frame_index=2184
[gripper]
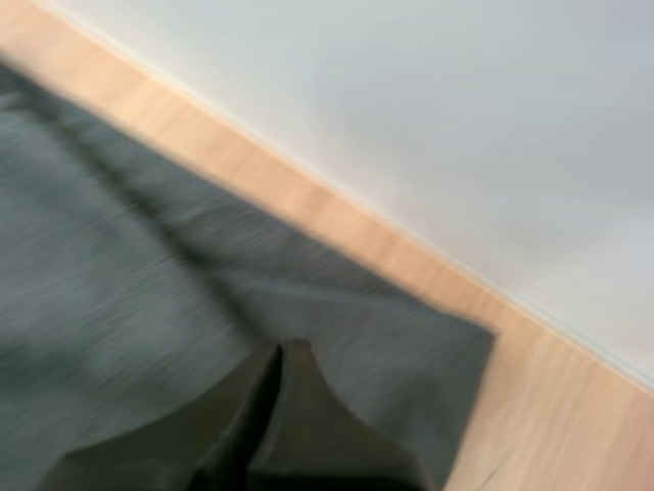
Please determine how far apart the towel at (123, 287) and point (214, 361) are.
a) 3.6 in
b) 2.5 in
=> b)
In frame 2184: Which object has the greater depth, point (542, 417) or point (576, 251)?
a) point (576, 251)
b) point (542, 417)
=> b)
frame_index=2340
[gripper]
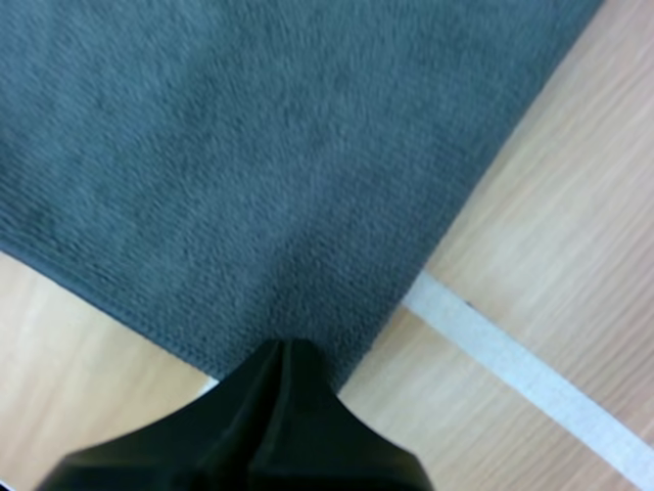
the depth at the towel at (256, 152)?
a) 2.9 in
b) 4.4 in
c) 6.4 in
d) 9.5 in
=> b)
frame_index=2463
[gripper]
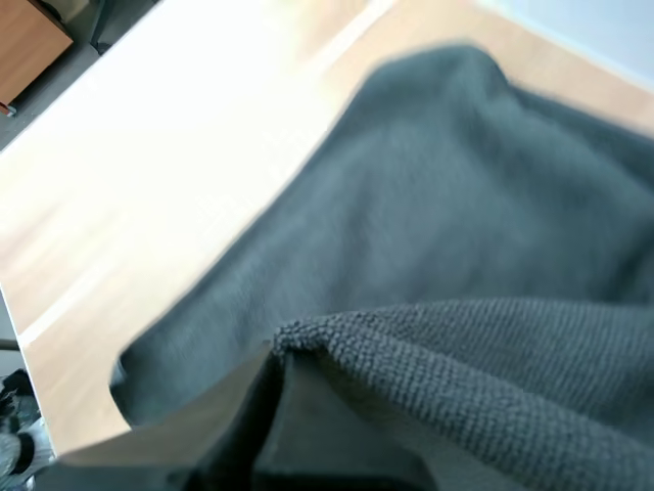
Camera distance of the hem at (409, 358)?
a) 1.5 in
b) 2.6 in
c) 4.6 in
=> c)
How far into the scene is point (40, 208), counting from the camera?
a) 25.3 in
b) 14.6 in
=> b)
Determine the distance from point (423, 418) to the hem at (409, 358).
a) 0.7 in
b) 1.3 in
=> a)
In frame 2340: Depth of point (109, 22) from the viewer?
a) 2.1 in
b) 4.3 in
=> b)
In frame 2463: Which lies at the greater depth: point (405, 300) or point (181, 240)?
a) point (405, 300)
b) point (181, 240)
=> b)
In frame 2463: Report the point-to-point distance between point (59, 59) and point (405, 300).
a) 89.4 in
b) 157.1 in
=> a)
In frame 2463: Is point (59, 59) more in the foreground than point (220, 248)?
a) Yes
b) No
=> b)
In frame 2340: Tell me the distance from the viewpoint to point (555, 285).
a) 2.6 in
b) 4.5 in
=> b)
